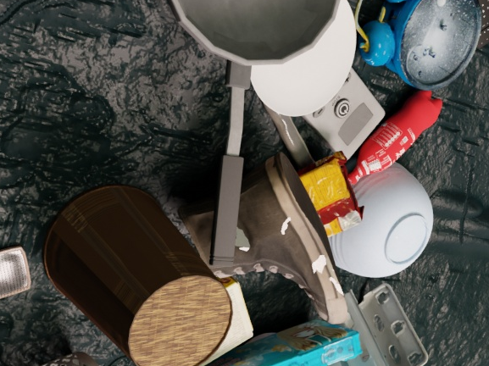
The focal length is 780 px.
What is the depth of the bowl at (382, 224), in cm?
94.7
